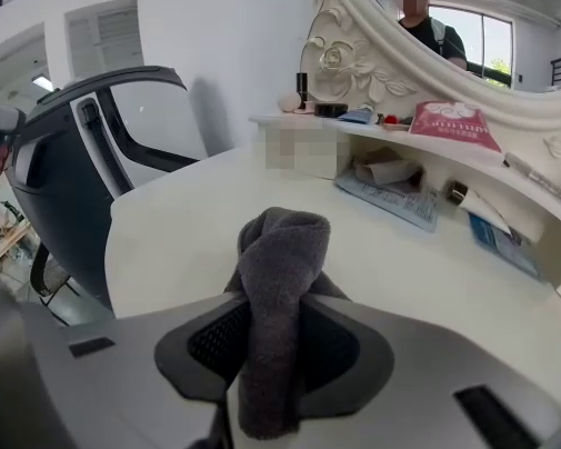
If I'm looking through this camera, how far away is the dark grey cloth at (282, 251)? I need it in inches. 3.8 in
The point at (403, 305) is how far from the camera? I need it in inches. 4.3 in
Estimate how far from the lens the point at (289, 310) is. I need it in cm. 8.8 cm
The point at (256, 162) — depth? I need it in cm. 32.8 cm
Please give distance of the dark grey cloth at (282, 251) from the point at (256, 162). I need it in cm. 27.6 cm
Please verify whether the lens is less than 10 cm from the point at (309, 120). no
